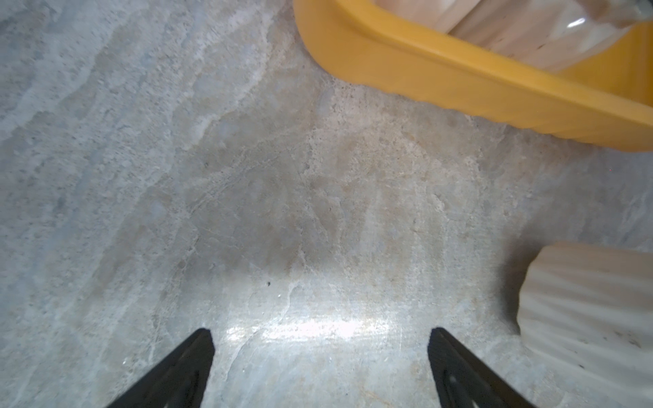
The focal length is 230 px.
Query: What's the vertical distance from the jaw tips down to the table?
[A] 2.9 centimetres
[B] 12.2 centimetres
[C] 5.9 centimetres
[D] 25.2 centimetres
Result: C
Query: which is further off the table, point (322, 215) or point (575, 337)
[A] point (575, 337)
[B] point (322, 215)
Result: A
